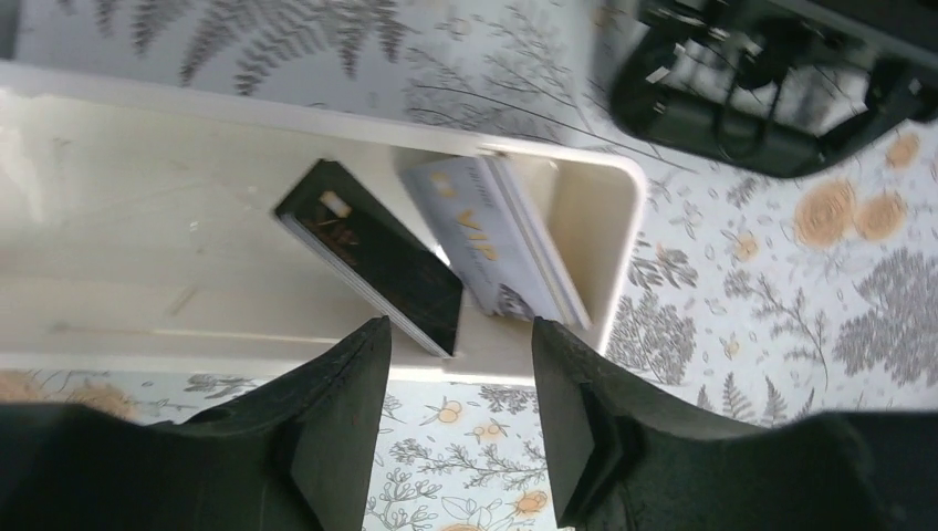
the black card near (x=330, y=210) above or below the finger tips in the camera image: above
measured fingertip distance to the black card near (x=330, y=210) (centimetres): 7
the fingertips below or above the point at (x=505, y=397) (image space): above
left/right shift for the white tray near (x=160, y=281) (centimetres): left by 13
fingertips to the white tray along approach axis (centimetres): 5
